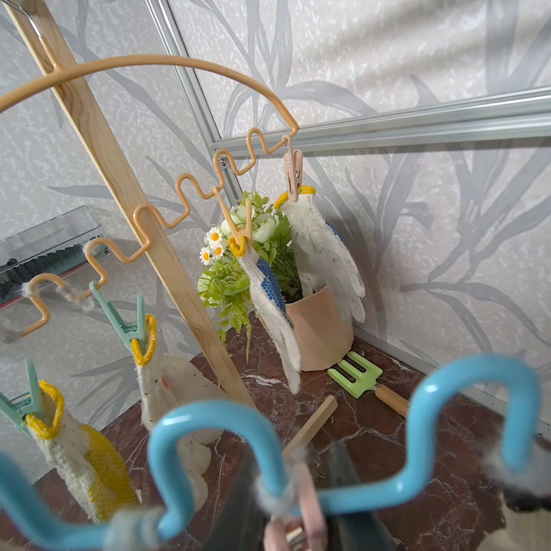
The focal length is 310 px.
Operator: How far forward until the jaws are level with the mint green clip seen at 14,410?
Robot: About 106 mm.
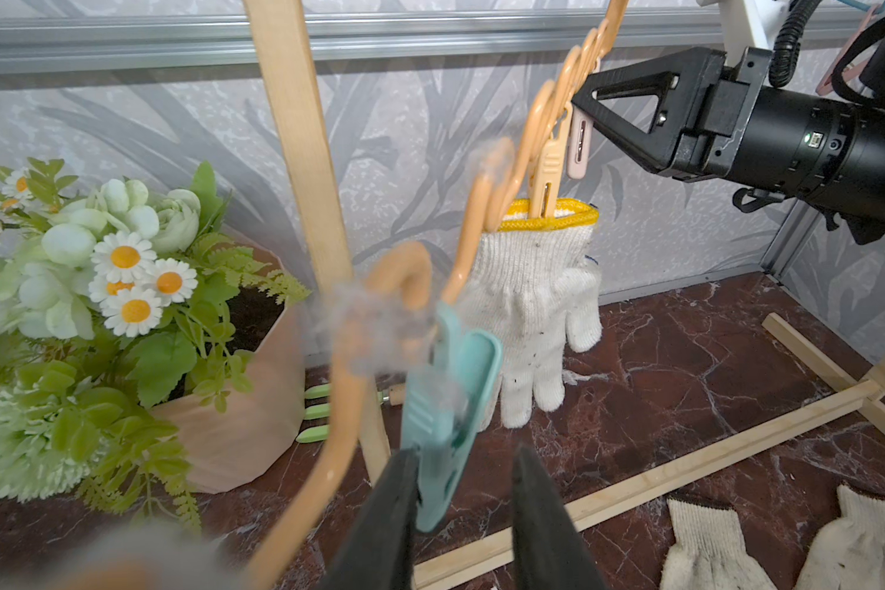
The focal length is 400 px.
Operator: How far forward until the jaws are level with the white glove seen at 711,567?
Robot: About 143 mm.
